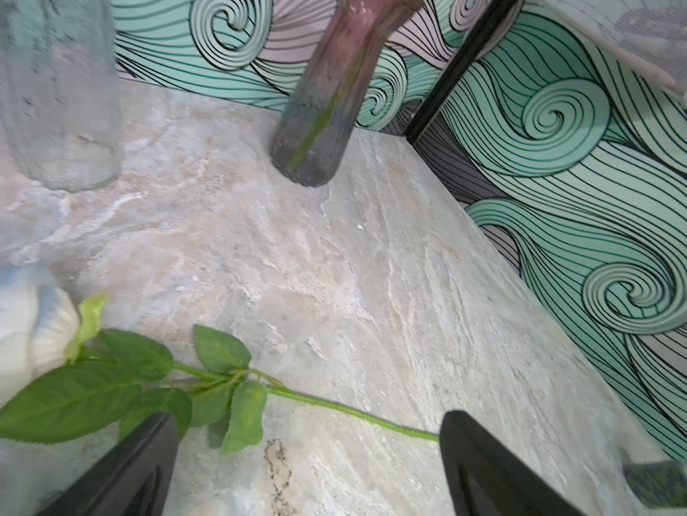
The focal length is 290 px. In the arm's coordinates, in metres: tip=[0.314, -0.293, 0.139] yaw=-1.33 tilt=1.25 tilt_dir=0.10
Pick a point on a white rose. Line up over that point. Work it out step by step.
White rose: pixel (1, 337)
Going straight down, the gripper lands at: (224, 487)
Error right in the picture ≈ -0.121 m
Error up in the picture ≈ 0.039 m
Picture right, in the arm's axes = (cos(yaw), sin(yaw)) = (cos(-1.33), sin(-1.33)) = (0.238, -0.971)
Picture up, in the arm's axes = (-sin(yaw), cos(yaw)) = (0.971, 0.238)
Move = error right × picture right + error up × picture up = -0.121 × (0.238, -0.971) + 0.039 × (0.971, 0.238) = (0.009, 0.127) m
Goal = tip + move = (0.314, -0.293) + (0.009, 0.127) = (0.323, -0.166) m
Length of the move = √(0.009² + 0.127²) = 0.127 m
Lined up to begin with (within 0.02 m)? 0.127 ≥ 0.02, so no
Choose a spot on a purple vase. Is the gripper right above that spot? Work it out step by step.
Purple vase: pixel (311, 135)
Going straight down, the gripper lands at: (224, 487)
Error right in the picture ≈ 0.030 m
Error up in the picture ≈ 0.333 m
Picture right, in the arm's axes = (cos(yaw), sin(yaw)) = (cos(-1.33), sin(-1.33)) = (0.238, -0.971)
Picture up, in the arm's axes = (-sin(yaw), cos(yaw)) = (0.971, 0.238)
Move = error right × picture right + error up × picture up = 0.030 × (0.238, -0.971) + 0.333 × (0.971, 0.238) = (0.330, 0.050) m
Goal = tip + move = (0.314, -0.293) + (0.330, 0.050) = (0.644, -0.243) m
Length of the move = √(0.330² + 0.050²) = 0.334 m
Lined up (within 0.02 m)? 0.334 ≥ 0.02, so no
